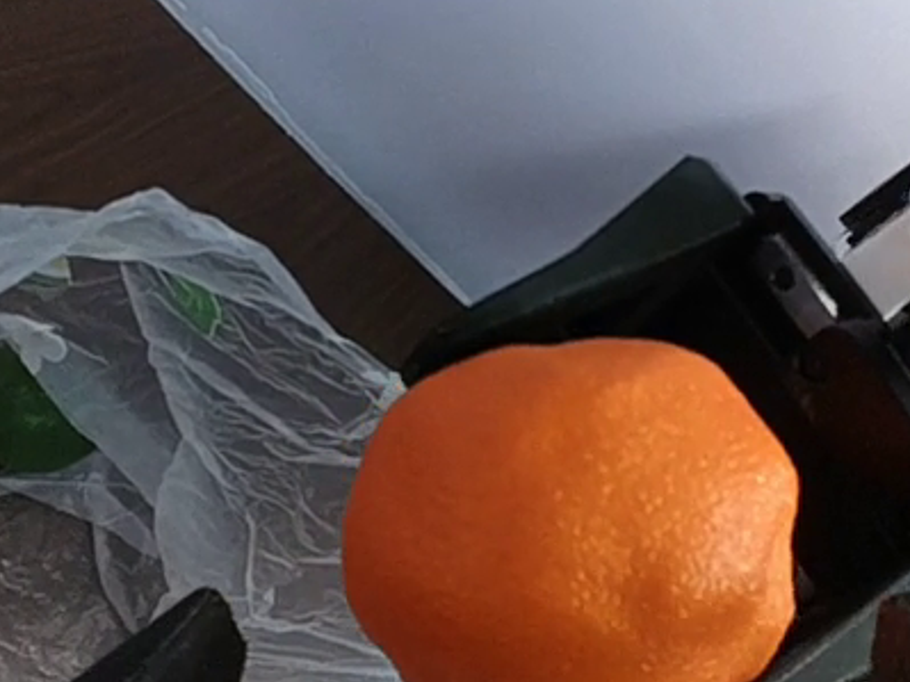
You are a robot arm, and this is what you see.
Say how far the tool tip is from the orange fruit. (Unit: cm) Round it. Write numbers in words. two centimetres
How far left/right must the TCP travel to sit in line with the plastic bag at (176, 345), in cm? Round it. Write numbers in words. fifteen centimetres left
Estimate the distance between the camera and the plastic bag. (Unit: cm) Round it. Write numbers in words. twenty-eight centimetres
